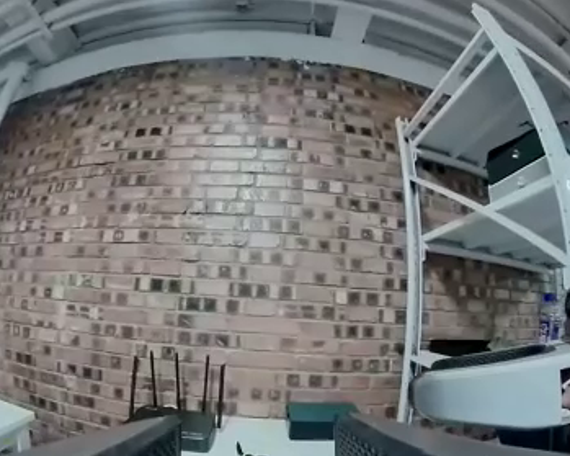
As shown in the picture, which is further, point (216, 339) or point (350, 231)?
point (350, 231)

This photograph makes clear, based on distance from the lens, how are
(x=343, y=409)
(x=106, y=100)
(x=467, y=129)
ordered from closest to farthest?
(x=343, y=409) < (x=467, y=129) < (x=106, y=100)

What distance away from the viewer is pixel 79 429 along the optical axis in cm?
55.5

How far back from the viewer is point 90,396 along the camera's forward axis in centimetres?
61.4

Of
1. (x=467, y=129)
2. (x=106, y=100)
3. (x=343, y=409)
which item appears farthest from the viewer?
(x=106, y=100)

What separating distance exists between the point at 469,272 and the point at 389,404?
654mm

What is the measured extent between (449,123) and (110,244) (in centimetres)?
137.2

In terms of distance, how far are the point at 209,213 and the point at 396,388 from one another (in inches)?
37.60

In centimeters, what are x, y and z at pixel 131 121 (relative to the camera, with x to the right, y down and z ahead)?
(-67.5, -52.2, 102.4)

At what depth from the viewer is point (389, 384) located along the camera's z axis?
751mm

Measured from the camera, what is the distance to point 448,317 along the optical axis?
34.00 inches

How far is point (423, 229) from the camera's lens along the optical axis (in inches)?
38.49

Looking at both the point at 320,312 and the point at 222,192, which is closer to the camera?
the point at 320,312

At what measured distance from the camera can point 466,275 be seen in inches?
36.80

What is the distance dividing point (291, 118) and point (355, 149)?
0.973 feet

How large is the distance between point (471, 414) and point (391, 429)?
0.178ft

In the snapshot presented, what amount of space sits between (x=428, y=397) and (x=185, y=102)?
129.2cm

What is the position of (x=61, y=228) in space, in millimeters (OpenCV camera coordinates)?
(-934, -60, 830)

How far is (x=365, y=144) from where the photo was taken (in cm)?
107.9

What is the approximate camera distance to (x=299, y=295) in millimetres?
832

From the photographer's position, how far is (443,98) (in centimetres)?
126.8

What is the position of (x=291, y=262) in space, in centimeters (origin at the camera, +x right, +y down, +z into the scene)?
(2.4, 11.9, 86.9)

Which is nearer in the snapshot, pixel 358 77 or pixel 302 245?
pixel 302 245
